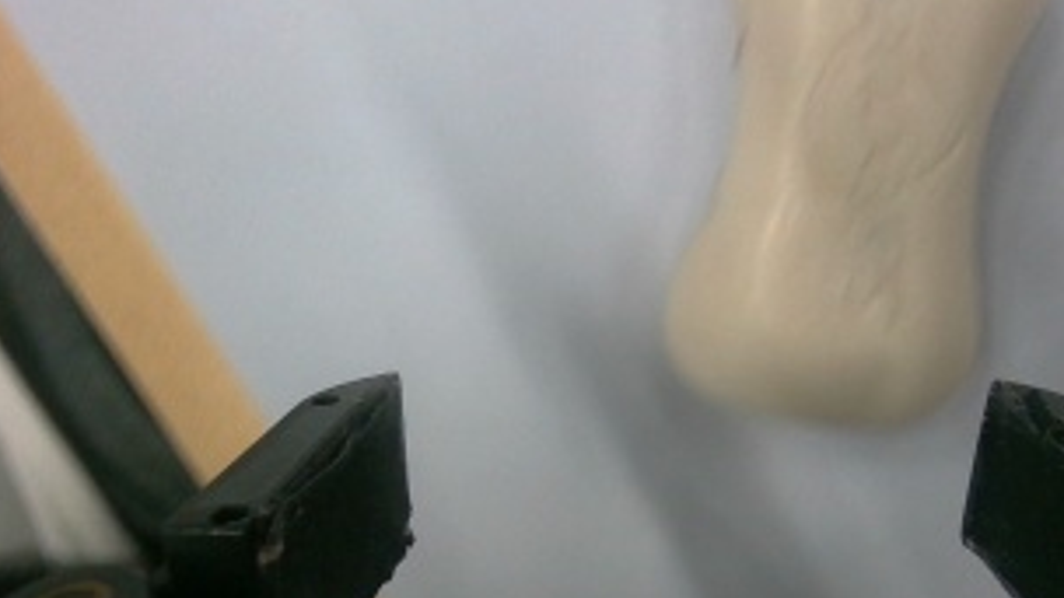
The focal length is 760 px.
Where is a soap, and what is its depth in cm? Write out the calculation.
Position in the image: (852, 197)
Opposite edges: (728, 155), (978, 205)
Span in pixels = sqrt((978 - 728)^2 + (205 - 155)^2) = 255 px
True span: about 4.0 cm
Distance = focal length * true span / span in pixels = 760 * 4.0 / 255 = 11.9 cm
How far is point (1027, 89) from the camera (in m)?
0.14
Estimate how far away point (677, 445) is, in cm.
15.4
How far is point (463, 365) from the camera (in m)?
0.15
